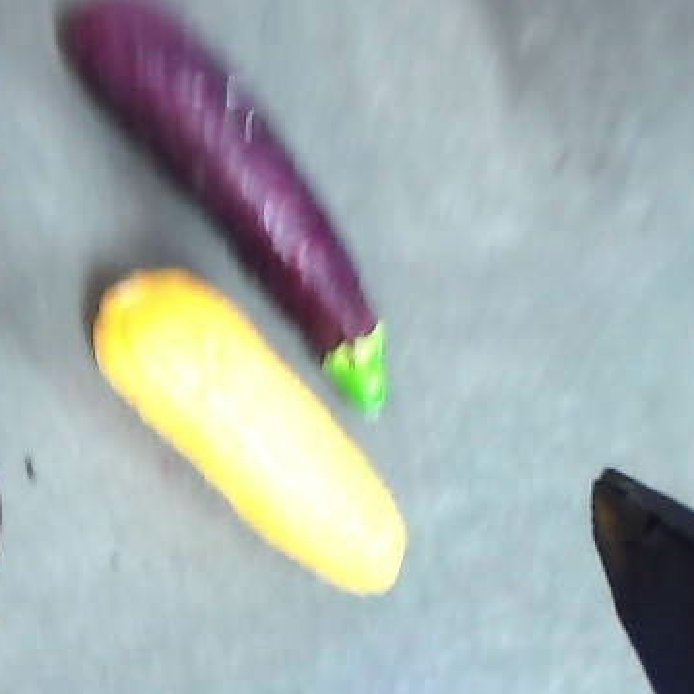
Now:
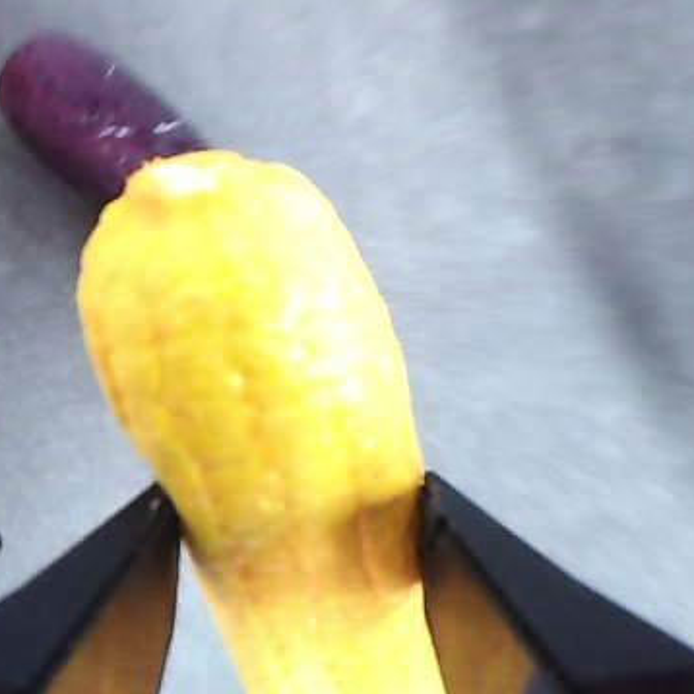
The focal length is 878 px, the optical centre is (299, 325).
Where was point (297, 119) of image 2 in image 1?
[324, 99]
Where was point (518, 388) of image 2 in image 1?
[494, 373]
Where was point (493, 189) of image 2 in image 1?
[486, 189]
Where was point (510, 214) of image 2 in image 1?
[499, 214]
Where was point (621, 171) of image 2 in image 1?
[590, 188]
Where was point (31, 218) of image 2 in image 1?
[80, 158]
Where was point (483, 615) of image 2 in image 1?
moved
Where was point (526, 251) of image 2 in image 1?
[509, 249]
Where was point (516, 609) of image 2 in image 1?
on the gripper
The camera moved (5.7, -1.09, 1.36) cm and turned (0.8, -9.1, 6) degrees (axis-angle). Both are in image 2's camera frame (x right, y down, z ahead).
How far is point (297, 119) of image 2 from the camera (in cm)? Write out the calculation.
In image 1: (324, 99)
Lens distortion: small
Without the rotation = (324, 99) rotated by (-0.8, 9.1, -6) degrees = (441, 100)
Shift in x = 441 - 297 = 144 px
Pixels from centre = 441 - 299 = 142 px
Depth = (focal length · move right - pixels from centre · move ahead) / shift = (878 · 5.7 - 142 · 1.36) / 144 = (5004.6 - 193.12) / 144 = 4811.48 / 144 = 33.4 cm
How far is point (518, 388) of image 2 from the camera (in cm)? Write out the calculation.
In image 1: (494, 373)
Lens distortion: small
Without the rotation = (494, 373) rotated by (-0.8, 9.1, -6) degrees = (652, 359)
Shift in x = 652 - 518 = 134 px
Pixels from centre = 652 - 299 = 353 px
Depth = (focal length · move right - pixels from centre · move ahead) / shift = (878 · 5.7 - 353 · 1.36) / 134 = (5004.6 - 480.08) / 134 = 4524.52 / 134 = 33.8 cm
